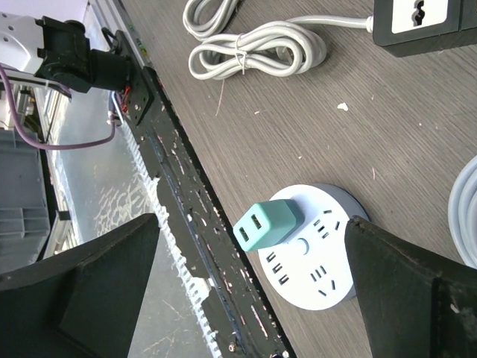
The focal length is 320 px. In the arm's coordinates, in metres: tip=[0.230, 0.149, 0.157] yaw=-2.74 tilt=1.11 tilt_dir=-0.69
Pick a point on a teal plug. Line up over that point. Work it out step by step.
Teal plug: pixel (264, 227)
Spot straight below the gripper: (378, 210)
Gap right in the image ~ -0.059 m
Gap up in the image ~ -0.011 m
Image right, in the arm's axes = (cos(yaw), sin(yaw)) = (cos(-2.74), sin(-2.74)) = (-0.920, -0.391)
Image up, in the arm's axes = (-sin(yaw), cos(yaw)) = (0.391, -0.920)
Move = gap right * image right + gap up * image up = -0.059 * (-0.920, -0.391) + (-0.011) * (0.391, -0.920) = (0.050, 0.033) m
Goal = tip + move = (0.230, 0.149) + (0.050, 0.033) = (0.280, 0.182) m
Distance to move = sqrt(0.050**2 + 0.033**2) = 0.060 m
Already lined up (within 0.02 m)? 0.060 >= 0.02, so no
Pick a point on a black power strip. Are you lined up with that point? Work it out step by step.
Black power strip: pixel (469, 27)
Spot straight below the gripper: (378, 210)
Gap right in the image ~ 0.072 m
Gap up in the image ~ 0.111 m
Image right, in the arm's axes = (cos(yaw), sin(yaw)) = (cos(-2.74), sin(-2.74)) = (-0.920, -0.391)
Image up, in the arm's axes = (-sin(yaw), cos(yaw)) = (0.391, -0.920)
Move = gap right * image right + gap up * image up = 0.072 * (-0.920, -0.391) + 0.111 * (0.391, -0.920) = (-0.023, -0.130) m
Goal = tip + move = (0.230, 0.149) + (-0.023, -0.130) = (0.207, 0.019) m
Distance to move = sqrt((-0.023)**2 + (-0.130)**2) = 0.132 m
Lined up (within 0.02 m)? 0.132 >= 0.02, so no
